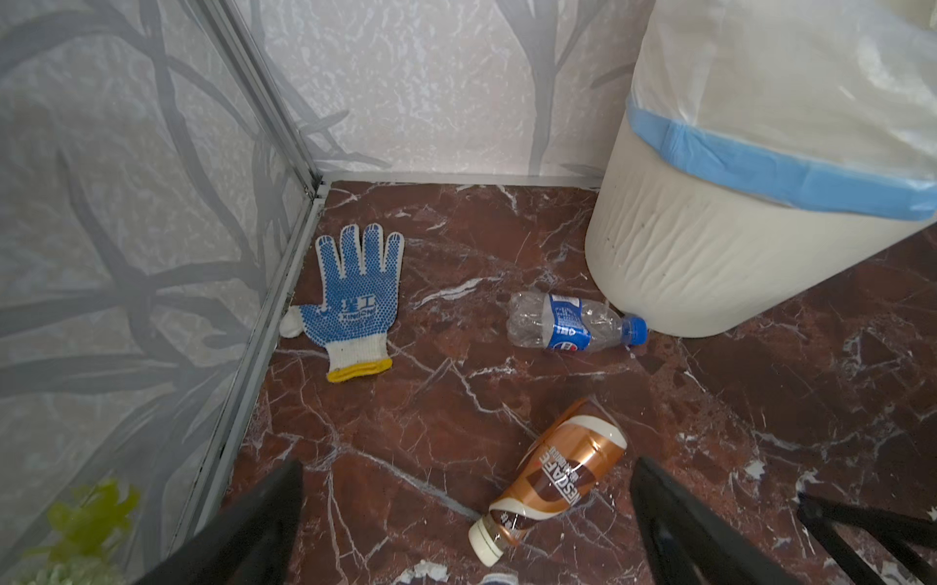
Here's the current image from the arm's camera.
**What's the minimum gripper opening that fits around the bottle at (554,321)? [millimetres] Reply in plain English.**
Somewhere near 60 millimetres.

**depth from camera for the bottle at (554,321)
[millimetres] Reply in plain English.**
358 millimetres, roughly.

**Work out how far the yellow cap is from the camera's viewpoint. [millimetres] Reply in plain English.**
285 millimetres from the camera.

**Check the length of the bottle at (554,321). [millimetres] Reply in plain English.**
Best guess, 160 millimetres.

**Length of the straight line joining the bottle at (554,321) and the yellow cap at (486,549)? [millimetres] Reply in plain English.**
My estimate is 208 millimetres.

